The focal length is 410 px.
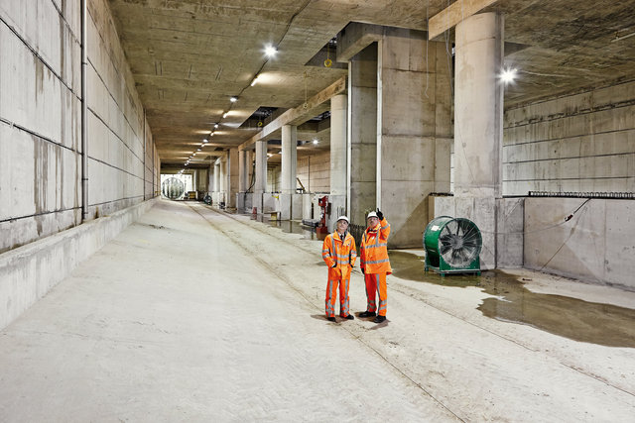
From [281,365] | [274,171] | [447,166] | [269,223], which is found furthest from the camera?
[274,171]

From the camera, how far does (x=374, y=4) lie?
12250 millimetres

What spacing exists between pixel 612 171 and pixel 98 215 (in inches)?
835

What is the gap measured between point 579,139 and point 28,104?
2309 cm

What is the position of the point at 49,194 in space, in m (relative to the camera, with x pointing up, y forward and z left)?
(0.23, 5.72, 3.70)

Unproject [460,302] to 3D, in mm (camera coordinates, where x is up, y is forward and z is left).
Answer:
(-1730, 7852, -2717)

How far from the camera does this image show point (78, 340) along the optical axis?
421 cm

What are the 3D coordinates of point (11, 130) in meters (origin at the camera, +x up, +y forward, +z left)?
(0.86, 4.36, 3.22)

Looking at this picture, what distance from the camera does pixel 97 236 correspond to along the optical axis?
26.4 ft

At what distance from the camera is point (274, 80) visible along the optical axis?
20219mm

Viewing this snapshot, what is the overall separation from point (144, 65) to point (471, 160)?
535 inches

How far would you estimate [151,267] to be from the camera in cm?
805

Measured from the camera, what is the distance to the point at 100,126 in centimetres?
942

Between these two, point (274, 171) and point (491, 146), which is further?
point (274, 171)

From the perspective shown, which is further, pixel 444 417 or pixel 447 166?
pixel 447 166

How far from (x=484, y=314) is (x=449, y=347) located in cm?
188

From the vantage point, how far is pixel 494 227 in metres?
11.4

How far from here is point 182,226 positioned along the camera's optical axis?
1834cm

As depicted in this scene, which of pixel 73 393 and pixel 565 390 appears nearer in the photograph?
pixel 73 393

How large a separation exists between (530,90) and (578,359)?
19.9 metres

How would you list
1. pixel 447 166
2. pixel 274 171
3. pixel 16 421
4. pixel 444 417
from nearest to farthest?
pixel 16 421 < pixel 444 417 < pixel 447 166 < pixel 274 171

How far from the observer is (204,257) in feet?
36.1

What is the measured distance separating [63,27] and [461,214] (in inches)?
400
